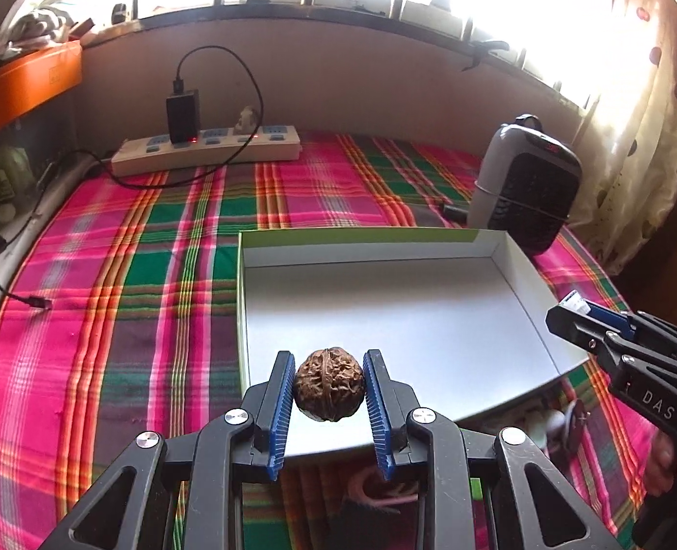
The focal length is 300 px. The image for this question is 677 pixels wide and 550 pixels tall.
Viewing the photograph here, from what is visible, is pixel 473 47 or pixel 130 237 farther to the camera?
pixel 473 47

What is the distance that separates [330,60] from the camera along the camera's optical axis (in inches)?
14.95

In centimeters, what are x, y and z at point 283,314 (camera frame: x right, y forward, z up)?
(-3.6, 19.6, -2.6)

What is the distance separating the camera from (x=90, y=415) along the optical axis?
11.9 cm

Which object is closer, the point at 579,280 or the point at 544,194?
the point at 544,194

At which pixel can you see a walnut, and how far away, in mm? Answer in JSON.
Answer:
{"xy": [328, 384], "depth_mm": 103}

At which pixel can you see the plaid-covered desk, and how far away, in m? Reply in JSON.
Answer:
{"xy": [134, 292], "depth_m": 0.186}

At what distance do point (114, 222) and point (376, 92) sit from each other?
429 mm

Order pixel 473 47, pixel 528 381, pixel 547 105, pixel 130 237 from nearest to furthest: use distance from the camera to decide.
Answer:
pixel 528 381
pixel 130 237
pixel 473 47
pixel 547 105

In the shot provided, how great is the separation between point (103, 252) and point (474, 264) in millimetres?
346

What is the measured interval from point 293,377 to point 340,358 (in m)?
0.02

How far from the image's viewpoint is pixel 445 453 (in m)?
0.06

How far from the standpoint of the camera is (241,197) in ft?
0.95

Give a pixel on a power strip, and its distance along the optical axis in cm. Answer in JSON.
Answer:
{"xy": [207, 149], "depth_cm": 32.0}

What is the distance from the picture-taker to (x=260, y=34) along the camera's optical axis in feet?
1.07

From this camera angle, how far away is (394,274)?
23.8 centimetres

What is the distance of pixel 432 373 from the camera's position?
0.18 meters

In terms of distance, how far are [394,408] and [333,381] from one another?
0.03 meters

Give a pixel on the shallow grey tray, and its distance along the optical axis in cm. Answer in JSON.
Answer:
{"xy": [513, 263], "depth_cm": 24.9}

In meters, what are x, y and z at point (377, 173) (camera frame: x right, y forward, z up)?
(0.052, 0.379, 0.135)

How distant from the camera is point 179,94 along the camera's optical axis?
282mm
